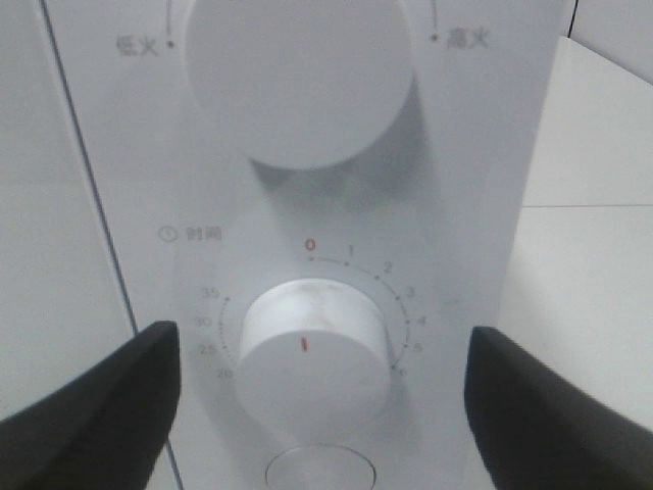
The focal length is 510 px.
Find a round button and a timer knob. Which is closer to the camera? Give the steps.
Round button: at (319, 471), depth: about 16.3 cm
Timer knob: at (317, 362), depth: about 11.5 cm
Comparison: 11.5 < 16.3
Closer to the camera: timer knob
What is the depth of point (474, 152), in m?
0.106
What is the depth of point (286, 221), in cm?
11.4
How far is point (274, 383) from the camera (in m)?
0.118
